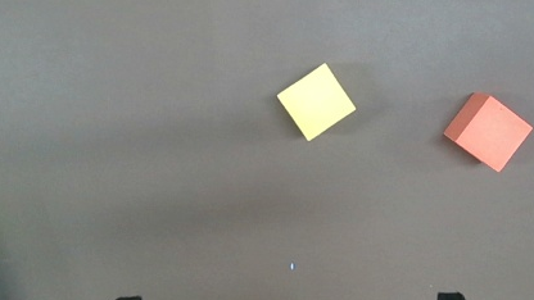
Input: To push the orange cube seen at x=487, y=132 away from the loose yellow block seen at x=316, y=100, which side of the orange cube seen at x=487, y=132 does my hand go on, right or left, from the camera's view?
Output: left
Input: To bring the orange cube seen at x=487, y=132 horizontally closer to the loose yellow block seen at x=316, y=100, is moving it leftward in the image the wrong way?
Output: no
